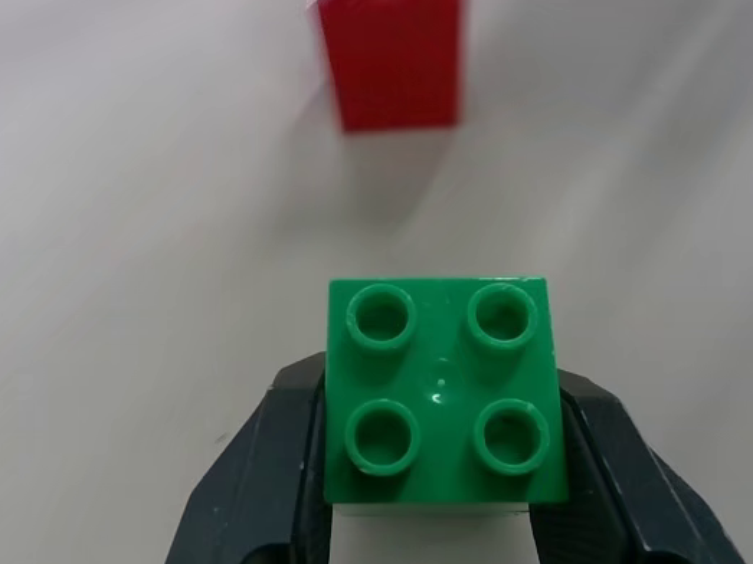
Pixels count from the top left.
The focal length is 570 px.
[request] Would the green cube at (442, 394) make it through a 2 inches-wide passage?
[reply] Yes
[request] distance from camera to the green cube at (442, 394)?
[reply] It's 0.079 metres away.
